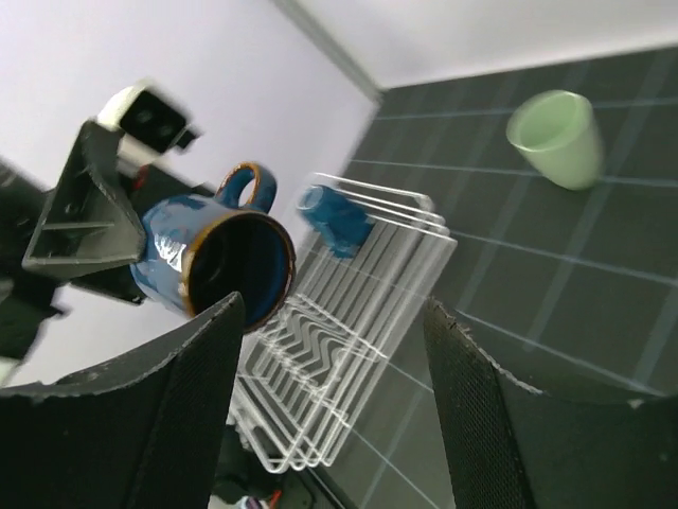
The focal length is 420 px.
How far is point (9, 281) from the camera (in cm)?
30.1
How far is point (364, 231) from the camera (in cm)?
73.1
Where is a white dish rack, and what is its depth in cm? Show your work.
Pixel: (314, 365)
Endpoints: (275, 472), (393, 189)
Span in pixels = sqrt((393 - 275)^2 + (472 - 189)^2) = 307 px
Real span: about 51.5 cm
Depth = focal length * real span / span in pixels = 420 * 51.5 / 307 = 70.5 cm
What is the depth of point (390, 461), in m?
0.535
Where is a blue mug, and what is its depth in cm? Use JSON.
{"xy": [184, 267], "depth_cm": 20.1}
